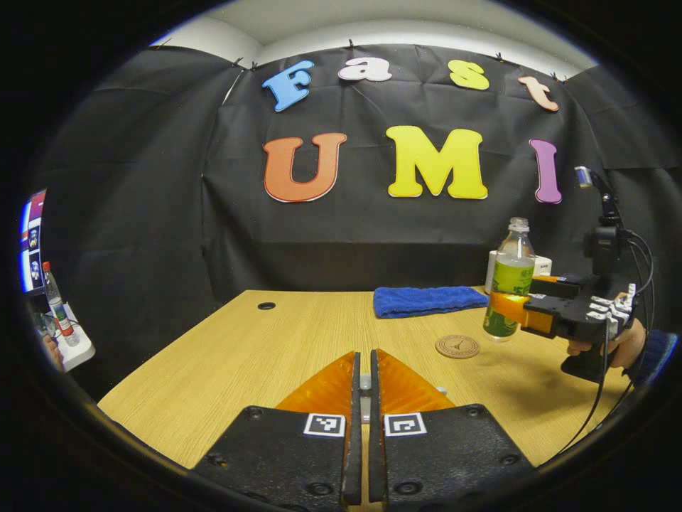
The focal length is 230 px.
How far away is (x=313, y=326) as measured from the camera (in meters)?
0.505

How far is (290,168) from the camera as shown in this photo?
77.3cm

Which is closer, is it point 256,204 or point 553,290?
point 553,290

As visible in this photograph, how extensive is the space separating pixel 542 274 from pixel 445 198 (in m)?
0.427

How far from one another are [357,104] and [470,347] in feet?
3.177

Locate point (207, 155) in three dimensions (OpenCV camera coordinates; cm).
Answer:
(-60.2, -49.9, 78.6)

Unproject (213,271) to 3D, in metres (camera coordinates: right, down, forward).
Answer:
(-0.526, 0.068, 0.827)

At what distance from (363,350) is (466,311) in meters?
0.334

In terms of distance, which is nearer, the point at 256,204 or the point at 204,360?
the point at 204,360

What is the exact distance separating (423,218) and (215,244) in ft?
2.622

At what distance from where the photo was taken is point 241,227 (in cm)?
80.6

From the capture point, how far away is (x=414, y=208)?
71.0cm

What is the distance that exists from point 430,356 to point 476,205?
0.599 meters

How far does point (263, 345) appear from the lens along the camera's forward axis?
409 millimetres

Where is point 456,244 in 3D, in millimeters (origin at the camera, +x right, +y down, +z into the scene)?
(388, -47, 694)

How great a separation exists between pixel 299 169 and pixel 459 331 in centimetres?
77.0

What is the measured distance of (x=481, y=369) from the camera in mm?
287

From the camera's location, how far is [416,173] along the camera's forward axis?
2.283 feet

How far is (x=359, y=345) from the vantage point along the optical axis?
419mm

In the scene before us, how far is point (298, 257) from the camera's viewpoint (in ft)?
2.578

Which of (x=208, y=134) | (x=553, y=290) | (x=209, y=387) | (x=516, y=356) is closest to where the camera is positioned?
(x=553, y=290)

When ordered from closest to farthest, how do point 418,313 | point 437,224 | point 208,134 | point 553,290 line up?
point 553,290
point 418,313
point 437,224
point 208,134

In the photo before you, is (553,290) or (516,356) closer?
(553,290)
